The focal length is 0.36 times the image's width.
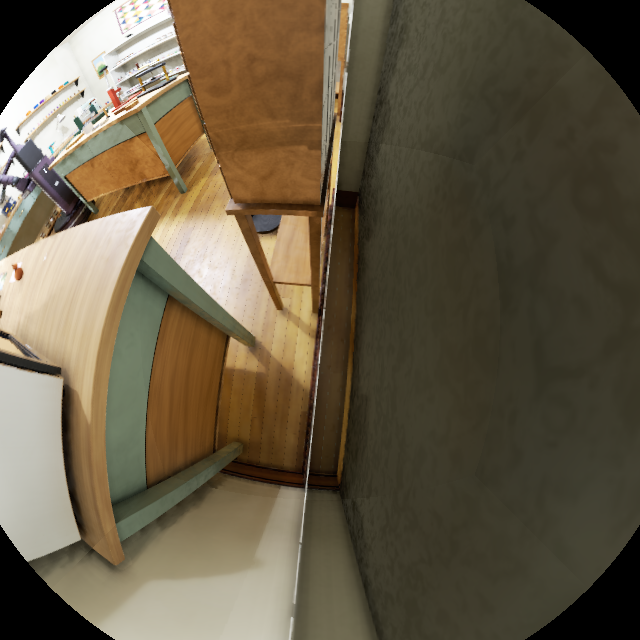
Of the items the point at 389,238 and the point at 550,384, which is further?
the point at 389,238

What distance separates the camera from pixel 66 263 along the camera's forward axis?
0.258 m

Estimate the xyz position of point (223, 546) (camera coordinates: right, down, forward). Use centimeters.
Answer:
(-23.2, 54.5, 32.0)

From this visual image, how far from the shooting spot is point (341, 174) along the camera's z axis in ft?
3.597

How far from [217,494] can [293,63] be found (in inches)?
42.97

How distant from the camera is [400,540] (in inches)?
7.87

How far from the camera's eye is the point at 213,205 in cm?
136.2

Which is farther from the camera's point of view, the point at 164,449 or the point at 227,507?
the point at 227,507

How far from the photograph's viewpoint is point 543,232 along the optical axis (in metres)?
0.091

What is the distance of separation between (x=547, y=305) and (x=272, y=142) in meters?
0.428

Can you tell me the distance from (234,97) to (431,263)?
391mm

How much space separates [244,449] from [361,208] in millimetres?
1317

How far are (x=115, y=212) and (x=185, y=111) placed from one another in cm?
115.8

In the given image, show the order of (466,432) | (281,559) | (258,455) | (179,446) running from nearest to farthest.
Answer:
1. (466,432)
2. (281,559)
3. (179,446)
4. (258,455)

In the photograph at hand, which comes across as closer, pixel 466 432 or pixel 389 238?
pixel 466 432

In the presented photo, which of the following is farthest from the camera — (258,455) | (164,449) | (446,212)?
(258,455)

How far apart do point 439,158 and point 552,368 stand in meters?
0.294

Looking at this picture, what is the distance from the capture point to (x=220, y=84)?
0.185 m

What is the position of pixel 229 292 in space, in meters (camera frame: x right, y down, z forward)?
(-0.489, -0.149, 1.166)

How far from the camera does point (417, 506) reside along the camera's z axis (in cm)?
19.9

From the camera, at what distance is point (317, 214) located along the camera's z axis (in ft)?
1.515

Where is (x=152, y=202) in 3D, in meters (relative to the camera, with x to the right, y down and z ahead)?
(-1.434, -1.006, 1.409)

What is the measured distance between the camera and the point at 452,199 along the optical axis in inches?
8.44
